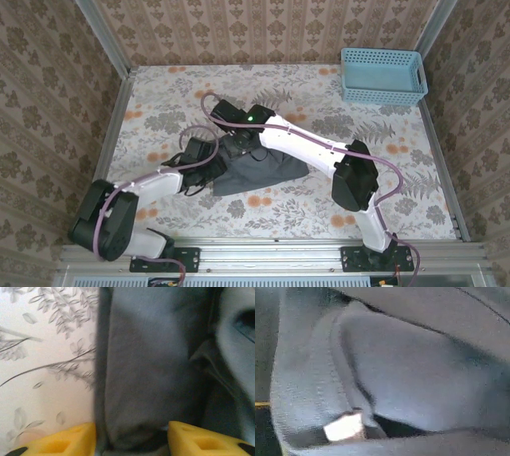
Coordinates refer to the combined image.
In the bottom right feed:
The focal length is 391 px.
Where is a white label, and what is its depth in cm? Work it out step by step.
Position in the image: (345, 428)
Edge pixels: (325, 433), (362, 424)
Apparent size = sqrt((362 - 325)^2 + (433 - 424)^2) = 38 px
True size: about 1.4 cm
Distance = focal length * true size / apparent size = 391 * 1.4 / 38 = 14.4 cm
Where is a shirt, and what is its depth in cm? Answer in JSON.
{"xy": [481, 396], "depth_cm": 17.0}
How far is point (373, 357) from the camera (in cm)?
15.3
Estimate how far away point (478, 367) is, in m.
0.17
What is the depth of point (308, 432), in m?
0.14
